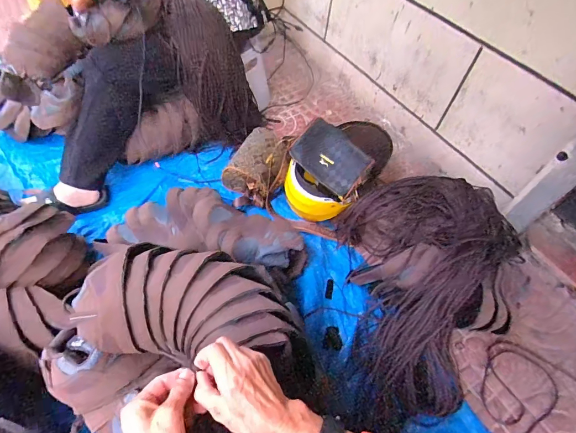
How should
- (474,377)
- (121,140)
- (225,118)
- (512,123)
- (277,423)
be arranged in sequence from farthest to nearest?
(225,118) > (121,140) > (512,123) > (474,377) > (277,423)

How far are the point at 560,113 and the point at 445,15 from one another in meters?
0.444

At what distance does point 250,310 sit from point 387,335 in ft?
1.412

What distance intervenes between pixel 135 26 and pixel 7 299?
73.8 cm

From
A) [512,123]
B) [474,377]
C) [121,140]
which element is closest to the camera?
[474,377]

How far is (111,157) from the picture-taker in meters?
1.059

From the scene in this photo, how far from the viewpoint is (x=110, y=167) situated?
1.067 meters

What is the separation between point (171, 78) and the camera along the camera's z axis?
1.050 metres

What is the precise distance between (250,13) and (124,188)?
0.691 metres

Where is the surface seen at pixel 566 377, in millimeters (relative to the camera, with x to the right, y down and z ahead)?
(718, 413, 875)

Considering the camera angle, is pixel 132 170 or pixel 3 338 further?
pixel 132 170

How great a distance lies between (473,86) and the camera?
101.4cm

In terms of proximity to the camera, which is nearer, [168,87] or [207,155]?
[168,87]

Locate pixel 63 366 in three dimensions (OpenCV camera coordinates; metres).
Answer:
(-0.314, 0.209, 0.476)

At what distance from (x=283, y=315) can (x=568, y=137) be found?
2.873ft

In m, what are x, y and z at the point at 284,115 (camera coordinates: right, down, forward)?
(-0.014, -0.398, 1.341)

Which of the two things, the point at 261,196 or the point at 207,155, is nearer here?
the point at 261,196

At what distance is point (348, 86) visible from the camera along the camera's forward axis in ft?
4.847

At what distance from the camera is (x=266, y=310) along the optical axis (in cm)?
52.9

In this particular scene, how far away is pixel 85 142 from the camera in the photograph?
1002 mm

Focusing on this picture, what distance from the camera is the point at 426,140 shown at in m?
1.245

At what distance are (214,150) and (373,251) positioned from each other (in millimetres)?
650

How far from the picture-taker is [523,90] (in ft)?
2.923
